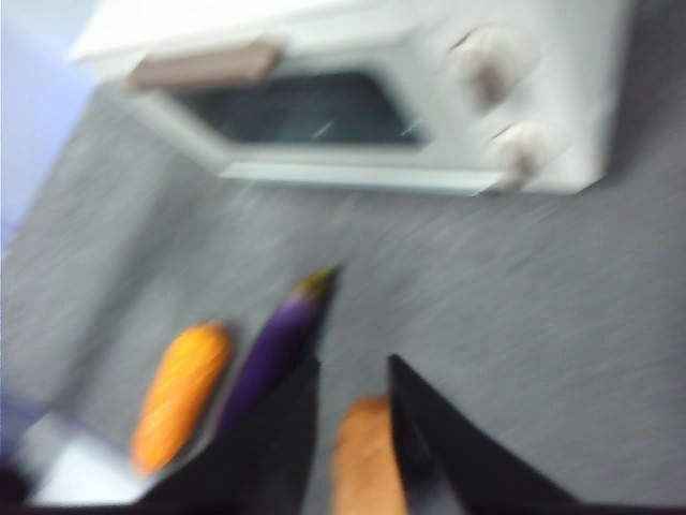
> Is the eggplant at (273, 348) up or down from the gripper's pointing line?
In the end effector's frame, pointing straight at the eggplant at (273, 348) requires the gripper to move down.
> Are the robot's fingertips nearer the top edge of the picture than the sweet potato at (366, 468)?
Yes.
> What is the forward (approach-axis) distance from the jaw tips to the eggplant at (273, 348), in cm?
22.2 centimetres along the approach axis.
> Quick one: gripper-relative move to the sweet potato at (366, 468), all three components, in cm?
Move the gripper 0.8 centimetres to the right, 14.7 centimetres down and 11.6 centimetres forward.
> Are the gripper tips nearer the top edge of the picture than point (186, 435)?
Yes.
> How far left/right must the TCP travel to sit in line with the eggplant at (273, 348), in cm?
That's 6.1 centimetres to the left.
